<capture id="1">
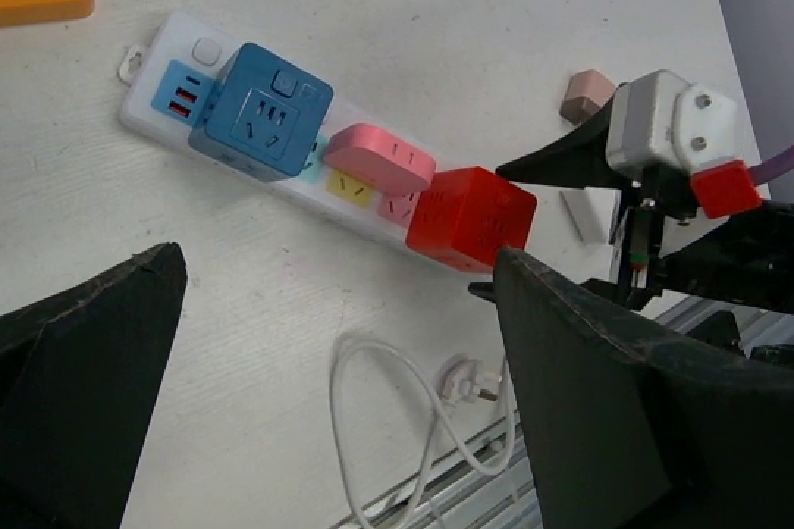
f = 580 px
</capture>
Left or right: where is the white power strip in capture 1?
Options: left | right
left
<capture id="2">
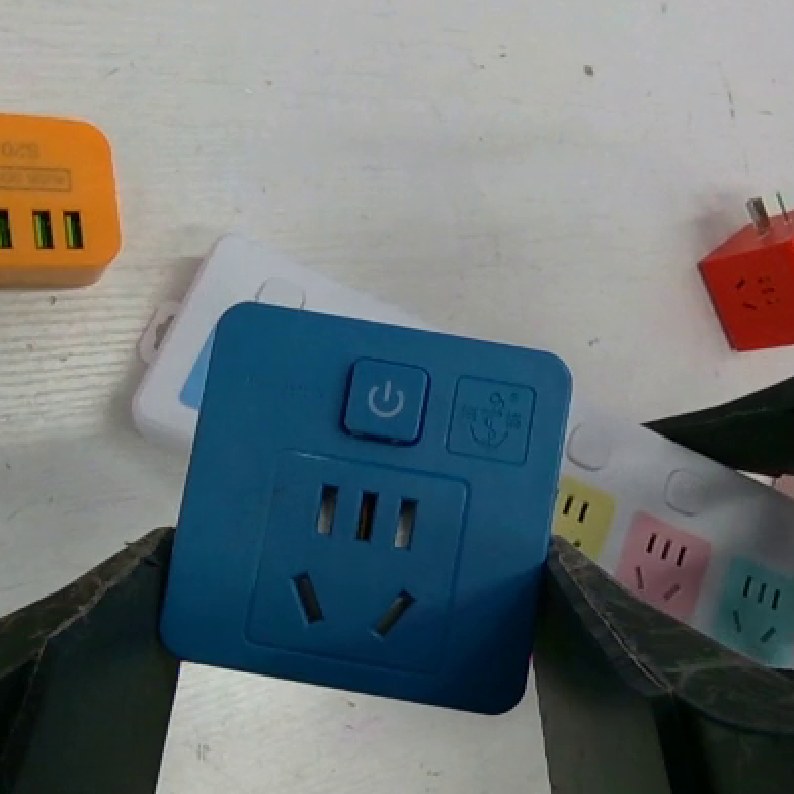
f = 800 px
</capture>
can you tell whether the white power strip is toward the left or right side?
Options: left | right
right
